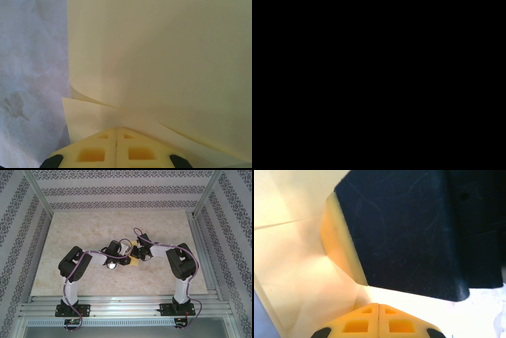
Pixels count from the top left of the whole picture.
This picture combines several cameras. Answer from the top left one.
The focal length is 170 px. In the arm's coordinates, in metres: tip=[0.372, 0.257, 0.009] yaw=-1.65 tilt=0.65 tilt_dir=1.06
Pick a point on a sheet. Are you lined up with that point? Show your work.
Sheet: at (159, 44)
Spot straight below the gripper: (118, 135)
Error right in the image ≈ 0.022 m
Error up in the image ≈ 0.050 m
Image right, in the arm's axes = (cos(yaw), sin(yaw)) = (cos(-1.65), sin(-1.65)) = (-0.079, -0.997)
Image up, in the arm's axes = (-sin(yaw), cos(yaw)) = (0.997, -0.079)
Move = error right × image right + error up × image up = 0.022 × (-0.079, -0.997) + 0.050 × (0.997, -0.079) = (0.048, -0.026) m
Goal = tip + move = (0.372, 0.257) + (0.048, -0.026) = (0.420, 0.231) m
Distance to move = √(0.048² + (-0.026)²) = 0.055 m
Lined up (within 0.02 m)? 0.055 ≥ 0.02, so no
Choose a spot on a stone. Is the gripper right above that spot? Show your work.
Stone: at (21, 53)
Spot straight below the gripper: (118, 135)
Error right in the image ≈ -0.092 m
Error up in the image ≈ 0.042 m
Image right, in the arm's axes = (cos(yaw), sin(yaw)) = (cos(-1.65), sin(-1.65)) = (-0.079, -0.997)
Image up, in the arm's axes = (-sin(yaw), cos(yaw)) = (0.997, -0.079)
Move = error right × image right + error up × image up = -0.092 × (-0.079, -0.997) + 0.042 × (0.997, -0.079) = (0.049, 0.088) m
Goal = tip + move = (0.372, 0.257) + (0.049, 0.088) = (0.421, 0.345) m
Distance to move = √(0.049² + 0.088²) = 0.101 m
Lined up (within 0.02 m)? 0.101 ≥ 0.02, so no
